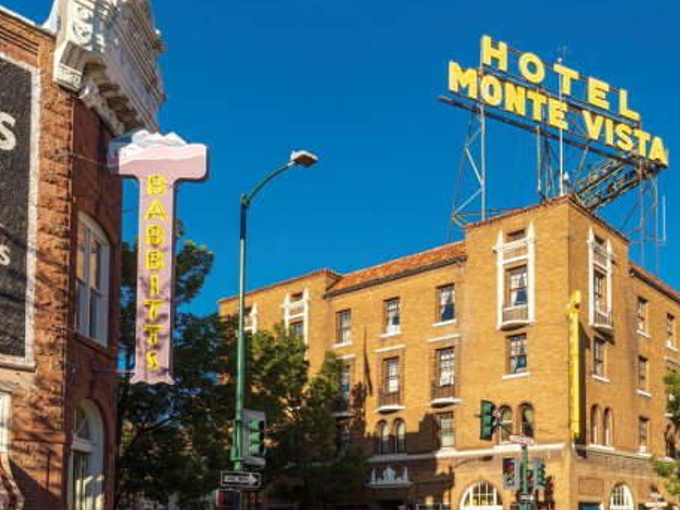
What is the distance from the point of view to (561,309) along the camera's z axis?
3920 cm

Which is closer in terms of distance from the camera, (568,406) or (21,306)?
(21,306)

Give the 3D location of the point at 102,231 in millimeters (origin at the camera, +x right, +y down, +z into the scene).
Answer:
(-5094, -488, 20214)

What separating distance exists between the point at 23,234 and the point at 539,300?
89.8ft

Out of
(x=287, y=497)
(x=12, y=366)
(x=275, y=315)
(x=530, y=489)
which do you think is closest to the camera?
(x=12, y=366)

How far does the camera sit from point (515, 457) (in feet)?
130

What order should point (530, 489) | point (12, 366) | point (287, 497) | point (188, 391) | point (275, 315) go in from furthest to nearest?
point (275, 315) > point (287, 497) > point (530, 489) > point (188, 391) > point (12, 366)

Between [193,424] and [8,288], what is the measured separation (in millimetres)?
14744

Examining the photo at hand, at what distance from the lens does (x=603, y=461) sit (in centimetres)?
4022

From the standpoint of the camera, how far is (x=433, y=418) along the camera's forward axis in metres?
43.7

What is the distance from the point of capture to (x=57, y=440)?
1666 centimetres

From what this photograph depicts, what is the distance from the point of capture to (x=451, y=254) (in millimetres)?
46044

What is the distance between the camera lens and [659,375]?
47451 millimetres

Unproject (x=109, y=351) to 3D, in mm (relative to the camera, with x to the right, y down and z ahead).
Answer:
(-5002, 2097, 20380)

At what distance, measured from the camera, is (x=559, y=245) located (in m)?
39.9

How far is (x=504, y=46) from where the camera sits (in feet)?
150

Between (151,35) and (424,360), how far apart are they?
2677cm

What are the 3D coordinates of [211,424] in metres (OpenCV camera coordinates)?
(-4.23, 5.56, 30.53)

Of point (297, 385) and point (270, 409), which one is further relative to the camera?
point (297, 385)

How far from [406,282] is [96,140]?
94.9 ft

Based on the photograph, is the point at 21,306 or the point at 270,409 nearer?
the point at 21,306

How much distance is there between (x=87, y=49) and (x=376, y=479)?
1273 inches

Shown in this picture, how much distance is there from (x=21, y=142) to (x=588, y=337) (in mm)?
29161
